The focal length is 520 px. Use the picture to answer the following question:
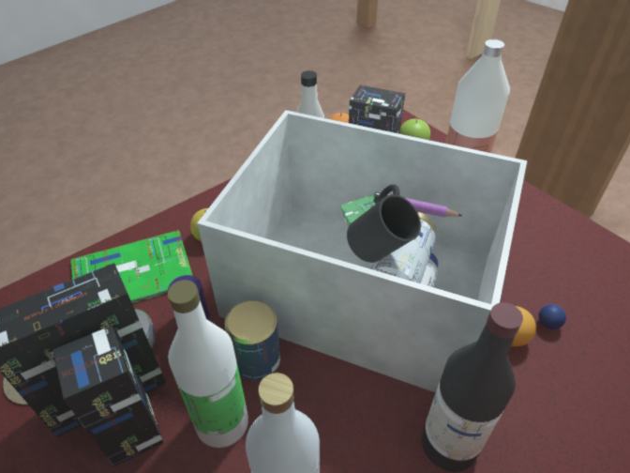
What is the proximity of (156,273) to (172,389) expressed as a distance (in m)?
0.229

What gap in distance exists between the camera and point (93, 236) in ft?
6.974

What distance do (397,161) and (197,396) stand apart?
1.639 ft

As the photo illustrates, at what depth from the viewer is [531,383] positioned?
0.785 metres

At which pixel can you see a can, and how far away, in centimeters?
(254, 339), 70.9 centimeters

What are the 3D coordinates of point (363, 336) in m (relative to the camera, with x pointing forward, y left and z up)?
(0.745, -0.068, -0.142)

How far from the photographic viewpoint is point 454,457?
663 mm

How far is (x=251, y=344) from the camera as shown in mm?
709

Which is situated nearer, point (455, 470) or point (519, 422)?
point (455, 470)

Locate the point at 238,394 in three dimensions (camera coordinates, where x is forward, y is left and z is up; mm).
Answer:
(661, 98, -202)

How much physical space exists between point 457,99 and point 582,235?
35.2 centimetres

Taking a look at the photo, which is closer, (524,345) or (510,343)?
(510,343)

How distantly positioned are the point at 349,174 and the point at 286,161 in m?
0.117

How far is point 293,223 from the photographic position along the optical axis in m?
1.016

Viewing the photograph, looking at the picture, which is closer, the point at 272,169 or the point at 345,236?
the point at 272,169

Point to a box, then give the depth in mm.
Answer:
[58,325], 594 mm

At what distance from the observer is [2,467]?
69.4cm

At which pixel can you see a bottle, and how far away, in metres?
(281, 433), 0.480 metres

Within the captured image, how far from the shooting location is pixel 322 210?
3.375 feet

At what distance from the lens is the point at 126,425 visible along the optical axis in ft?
2.121
